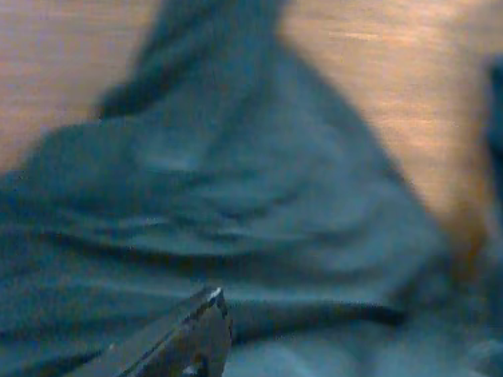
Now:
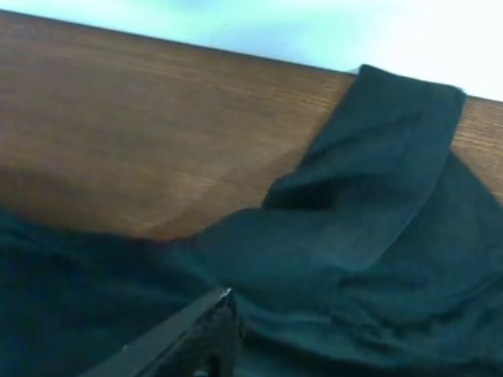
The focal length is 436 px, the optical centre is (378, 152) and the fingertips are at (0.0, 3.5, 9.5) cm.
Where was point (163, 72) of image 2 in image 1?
out of view
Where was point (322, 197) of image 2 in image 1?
[151, 107]
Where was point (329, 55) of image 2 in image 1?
out of view
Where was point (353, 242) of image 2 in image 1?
[184, 144]
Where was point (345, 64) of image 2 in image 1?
out of view
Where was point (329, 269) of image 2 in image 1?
[164, 173]
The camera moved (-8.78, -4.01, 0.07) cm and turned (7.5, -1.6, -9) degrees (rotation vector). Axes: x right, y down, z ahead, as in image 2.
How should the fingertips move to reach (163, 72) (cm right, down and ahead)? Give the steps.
In image 1: out of view, so can't triangulate
Depth by eye ≈ 29.4 cm
Right of the camera = (x − centre x) × depth ÷ focal length = (163 − 378) × 29.4 ÷ 436 = -14.5 cm
Down from the camera = (y − centre y) × depth ÷ focal length = (72 − 152) × 29.4 ÷ 436 = -5.4 cm
Offset = (right, down, depth) − fingertips = (-14.5, -5.4, 29.4) − (0.0, 3.5, 9.5) = (-14.5, -8.9, 19.9) cm
Between the fingers? no
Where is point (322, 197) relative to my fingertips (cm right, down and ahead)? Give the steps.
In image 1: (151, 107)
Lens distortion: small
Without the rotation = (151, 107) rotated by (-7.5, 1.6, 9) degrees = (174, 131)
Disparity in x = 174 − 322 = -148 px
Pixels from centre = 174 − 378 = -204 px
Depth = (focal length × move right − pixels from centre × move ahead) ÷ disparity = (436 × (-8.78) − (-204) × 0.07) ÷ (-148) = (-3828.08 − (-14.28)) ÷ (-148) = -3813.8 ÷ (-148) = 25.8 cm
Right of the camera = (x − centre x) × depth ÷ focal length = (322 − 378) × 25.8 ÷ 436 = -3.3 cm
Down from the camera = (y − centre y) × depth ÷ focal length = (197 − 152) × 25.8 ÷ 436 = 2.7 cm
Offset = (right, down, depth) − fingertips = (-3.3, 2.7, 25.8) − (0.0, 3.5, 9.5) = (-3.3, -0.8, 16.3) cm
Between the fingers? no
